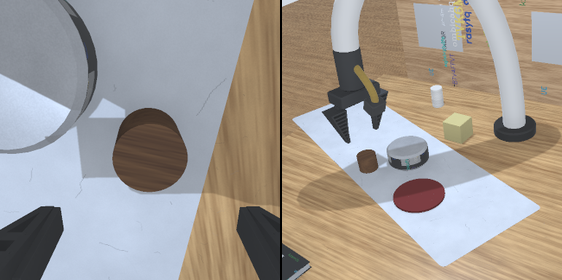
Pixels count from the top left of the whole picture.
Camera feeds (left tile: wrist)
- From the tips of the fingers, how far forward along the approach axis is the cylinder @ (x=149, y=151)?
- 2 in
